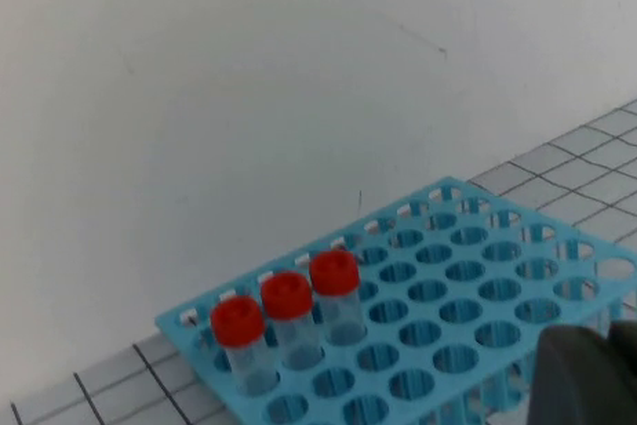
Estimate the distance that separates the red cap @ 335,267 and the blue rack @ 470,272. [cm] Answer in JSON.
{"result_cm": 12.1}
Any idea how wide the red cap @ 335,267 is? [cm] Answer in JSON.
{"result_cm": 3.0}
